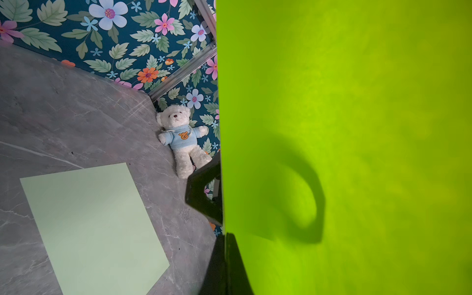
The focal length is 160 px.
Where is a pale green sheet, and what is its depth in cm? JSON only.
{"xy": [104, 248], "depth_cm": 34.6}
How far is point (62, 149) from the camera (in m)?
0.360
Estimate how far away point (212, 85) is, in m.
0.764
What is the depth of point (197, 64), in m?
0.755
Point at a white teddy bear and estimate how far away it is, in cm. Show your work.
Location: (179, 135)
Opposite edges: (170, 146), (207, 126)
Apparent span = sqrt((207 - 170)**2 + (146 - 126)**2) = 42 px
Real span ~ 18.4 cm
Distance = focal length * real span / apparent span = 160 * 18.4 / 42 = 70.1 cm
